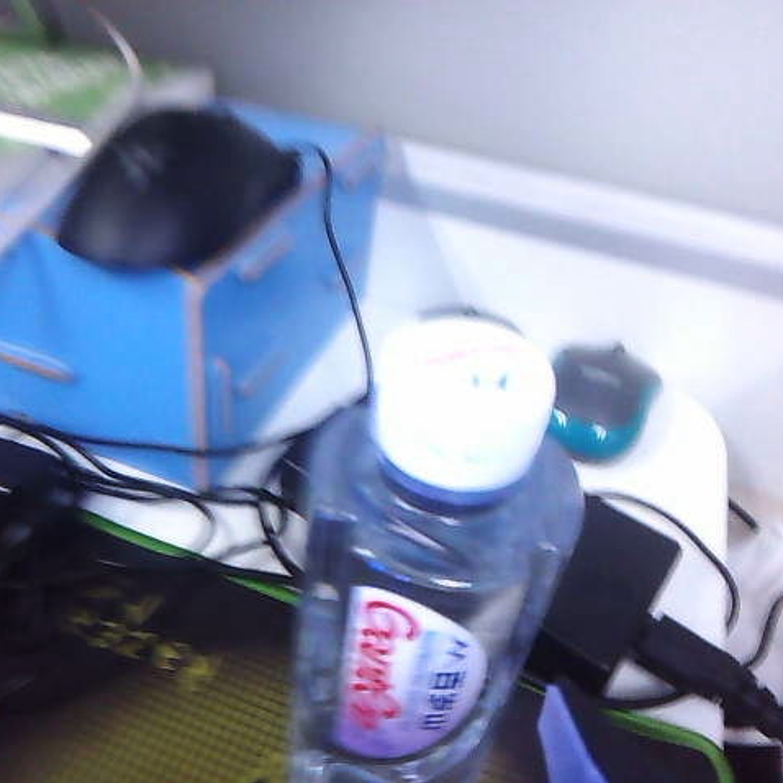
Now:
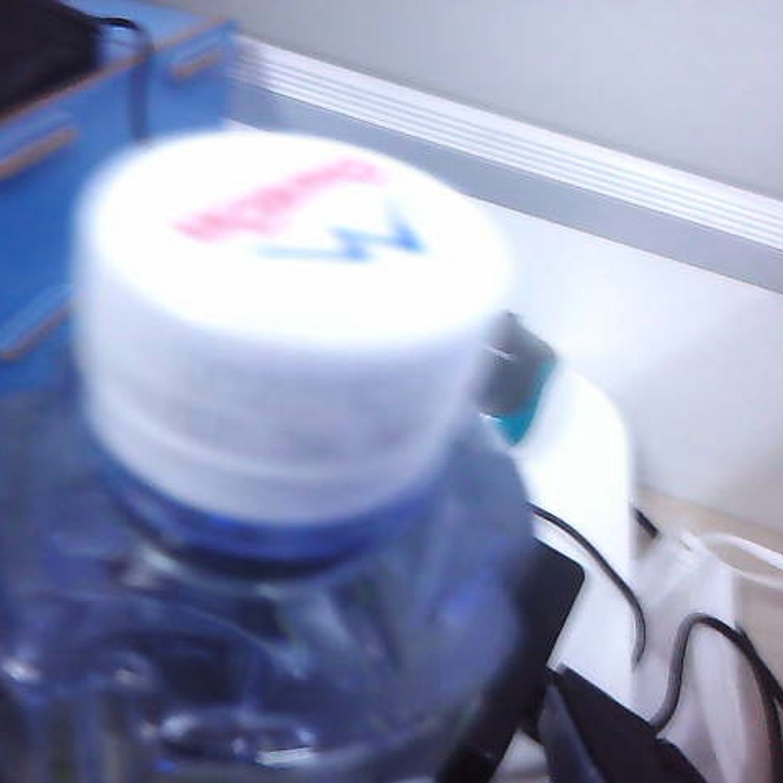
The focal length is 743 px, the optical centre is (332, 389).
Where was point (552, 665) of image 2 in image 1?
[652, 612]
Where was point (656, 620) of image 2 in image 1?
[750, 596]
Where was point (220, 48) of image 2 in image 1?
[377, 157]
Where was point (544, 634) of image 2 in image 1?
[644, 589]
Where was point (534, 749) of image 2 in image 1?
[640, 670]
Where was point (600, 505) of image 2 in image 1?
[699, 499]
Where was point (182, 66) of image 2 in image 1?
[352, 177]
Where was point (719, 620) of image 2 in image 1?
out of view
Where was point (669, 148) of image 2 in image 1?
[748, 203]
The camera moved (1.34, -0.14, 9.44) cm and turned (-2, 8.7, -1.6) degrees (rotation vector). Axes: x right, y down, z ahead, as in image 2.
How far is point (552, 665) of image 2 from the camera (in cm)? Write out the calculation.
Same point in image 1: (652, 612)
Lens distortion: small
With the camera's turn undone = (652, 612) rotated by (2, -8.7, 1.6) degrees = (518, 580)
Disparity in y = 580 - 665 = -85 px
Pixels from centre = 580 - 389 = 191 px
Depth = (focal length · move down - pixels from centre · move ahead) / disparity = (743 · (-0.14) - 191 · 9.44) / (-85) = (-104.02 - 1803.04) / (-85) = -1907.06 / (-85) = 22.4 cm
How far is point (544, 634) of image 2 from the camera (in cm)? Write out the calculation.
Same point in image 1: (644, 589)
Lens distortion: small
With the camera's turn undone = (644, 589) rotated by (2, -8.7, 1.6) degrees = (511, 559)
Disparity in y = 559 - 634 = -75 px
Pixels from centre = 559 - 389 = 170 px
Depth = (focal length · move down - pixels from centre · move ahead) / disparity = (743 · (-0.14) - 170 · 9.44) / (-75) = (-104.02 - 1604.8) / (-75) = -1708.82 / (-75) = 22.8 cm
